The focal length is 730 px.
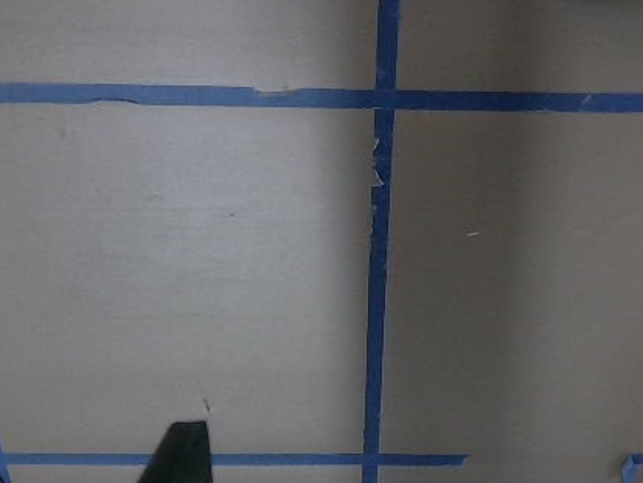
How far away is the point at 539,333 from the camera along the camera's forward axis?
416 mm

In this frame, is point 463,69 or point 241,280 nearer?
point 463,69

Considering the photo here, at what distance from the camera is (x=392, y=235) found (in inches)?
15.40

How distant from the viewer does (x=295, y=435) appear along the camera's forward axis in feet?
1.501

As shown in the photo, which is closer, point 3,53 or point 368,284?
point 3,53

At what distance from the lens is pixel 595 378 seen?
43.0 cm

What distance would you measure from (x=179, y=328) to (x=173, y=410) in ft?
0.203

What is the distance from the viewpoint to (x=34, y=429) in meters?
0.462

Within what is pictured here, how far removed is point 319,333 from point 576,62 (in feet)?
0.663

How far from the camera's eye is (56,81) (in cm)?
36.1

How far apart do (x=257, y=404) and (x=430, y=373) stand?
0.108m

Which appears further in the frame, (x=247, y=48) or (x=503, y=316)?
(x=503, y=316)

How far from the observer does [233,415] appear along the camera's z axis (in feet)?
1.480

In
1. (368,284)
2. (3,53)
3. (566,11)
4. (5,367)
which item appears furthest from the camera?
(5,367)

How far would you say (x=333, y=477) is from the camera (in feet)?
1.552

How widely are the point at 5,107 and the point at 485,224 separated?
24.9 cm

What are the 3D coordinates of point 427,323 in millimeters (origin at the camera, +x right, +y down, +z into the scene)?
(61, 48, 416)

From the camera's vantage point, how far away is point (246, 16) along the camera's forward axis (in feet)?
1.126

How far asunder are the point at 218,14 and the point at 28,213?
0.148 m

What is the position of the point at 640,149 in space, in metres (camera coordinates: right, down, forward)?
(0.164, -0.047, 0.363)

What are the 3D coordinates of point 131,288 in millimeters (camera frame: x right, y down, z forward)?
(-105, 26, 411)

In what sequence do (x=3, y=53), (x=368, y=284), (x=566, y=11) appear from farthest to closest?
(x=368, y=284), (x=3, y=53), (x=566, y=11)

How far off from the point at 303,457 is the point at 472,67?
0.266 meters
